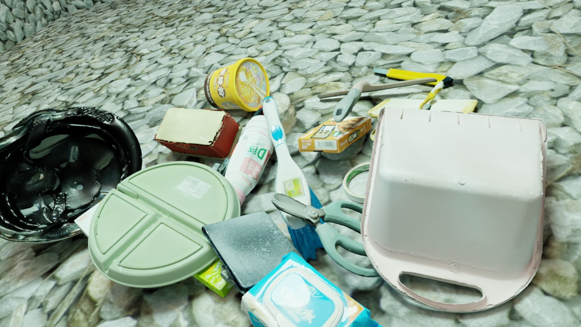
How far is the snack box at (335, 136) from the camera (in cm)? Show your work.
Edges: (298, 139), (371, 129)
True size across the view ~ 13.0 cm
Size in the image = sqrt((371 - 298)**2 + (139 - 129)**2) = 74 px
Focal length ~ 420 px
Distance = focal length * true size / size in the image = 420 * 13.0 / 74 = 73.8 cm
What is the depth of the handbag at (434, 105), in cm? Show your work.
Edges: (372, 130), (477, 102)
True size across the view ~ 18.9 cm
Size in the image = sqrt((477 - 372)**2 + (130 - 102)**2) = 109 px
Distance = focal length * true size / size in the image = 420 * 18.9 / 109 = 72.8 cm
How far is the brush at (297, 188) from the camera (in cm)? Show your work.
Edges: (264, 98), (323, 247)
True size across the view ~ 25.5 cm
Size in the image = sqrt((323 - 264)**2 + (247 - 98)**2) = 160 px
Distance = focal length * true size / size in the image = 420 * 25.5 / 160 = 66.9 cm
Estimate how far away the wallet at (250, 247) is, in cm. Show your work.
Edges: (203, 226), (249, 289)
True size across the view ~ 10.4 cm
Size in the image = sqrt((249 - 203)**2 + (289 - 226)**2) = 78 px
Distance = focal length * true size / size in the image = 420 * 10.4 / 78 = 56.0 cm
